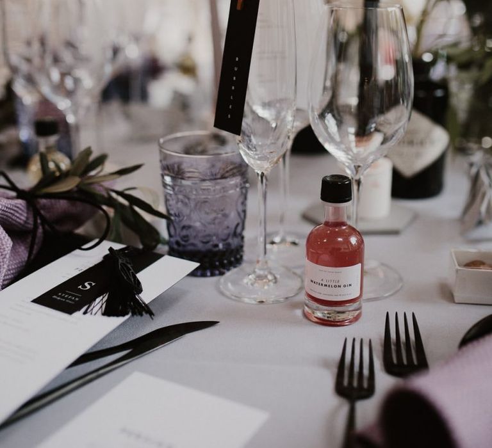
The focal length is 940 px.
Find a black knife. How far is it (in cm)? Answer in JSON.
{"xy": [129, 344], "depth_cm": 62.5}
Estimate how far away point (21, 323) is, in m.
0.612
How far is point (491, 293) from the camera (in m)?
0.678
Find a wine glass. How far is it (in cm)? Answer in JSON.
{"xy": [363, 99], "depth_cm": 68.3}
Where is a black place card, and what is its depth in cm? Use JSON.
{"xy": [88, 285], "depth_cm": 65.6}
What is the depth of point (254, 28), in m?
0.648
